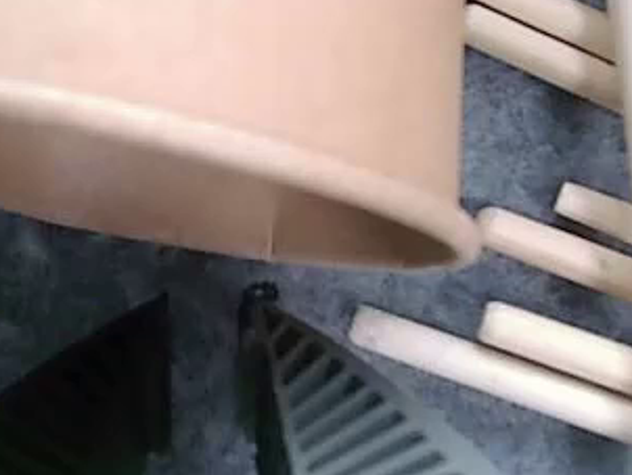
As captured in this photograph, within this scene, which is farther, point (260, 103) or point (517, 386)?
point (517, 386)

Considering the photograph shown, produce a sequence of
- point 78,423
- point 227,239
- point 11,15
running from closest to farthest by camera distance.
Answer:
point 11,15 < point 78,423 < point 227,239

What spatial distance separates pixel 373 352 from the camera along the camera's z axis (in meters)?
0.132

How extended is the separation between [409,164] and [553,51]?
5.3 cm

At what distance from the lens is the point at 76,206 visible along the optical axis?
0.121 meters

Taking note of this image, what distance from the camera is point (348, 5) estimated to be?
7.7 cm

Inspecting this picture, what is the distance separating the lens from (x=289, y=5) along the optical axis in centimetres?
7.3

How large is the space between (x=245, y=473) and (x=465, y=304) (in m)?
0.038

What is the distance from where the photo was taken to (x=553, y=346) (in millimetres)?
126

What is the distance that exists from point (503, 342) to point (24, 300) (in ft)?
0.220

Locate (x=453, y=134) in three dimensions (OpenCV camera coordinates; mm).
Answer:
(13, -9, 88)

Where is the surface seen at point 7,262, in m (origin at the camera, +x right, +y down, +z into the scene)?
(-0.045, 0.004, 0.135)

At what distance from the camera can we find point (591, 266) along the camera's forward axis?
12.5cm

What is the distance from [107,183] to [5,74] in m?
0.055

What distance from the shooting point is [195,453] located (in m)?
0.133

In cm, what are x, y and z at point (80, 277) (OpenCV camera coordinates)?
(-3.4, 0.6, 13.4)

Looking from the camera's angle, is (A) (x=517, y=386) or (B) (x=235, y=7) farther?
(A) (x=517, y=386)

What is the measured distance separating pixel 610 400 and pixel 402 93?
0.063 m

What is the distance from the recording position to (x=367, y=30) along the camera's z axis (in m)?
0.078

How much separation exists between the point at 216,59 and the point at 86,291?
0.072 meters

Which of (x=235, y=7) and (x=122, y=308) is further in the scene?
(x=122, y=308)

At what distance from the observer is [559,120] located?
0.130m

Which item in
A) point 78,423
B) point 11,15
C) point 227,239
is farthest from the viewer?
point 227,239
